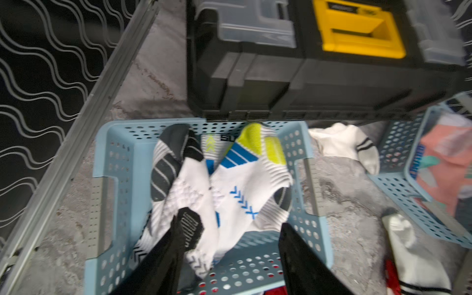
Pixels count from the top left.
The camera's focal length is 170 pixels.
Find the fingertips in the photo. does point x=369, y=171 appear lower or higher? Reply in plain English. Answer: In the photo, point x=369, y=171 appears higher than the fingertips.
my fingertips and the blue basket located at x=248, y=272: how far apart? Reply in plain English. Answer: roughly 18.2 centimeters
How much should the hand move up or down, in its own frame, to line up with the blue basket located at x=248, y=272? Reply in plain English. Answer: Move the gripper 16.9 centimeters down.
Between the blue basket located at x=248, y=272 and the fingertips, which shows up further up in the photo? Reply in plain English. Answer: The fingertips are further up in the photo.
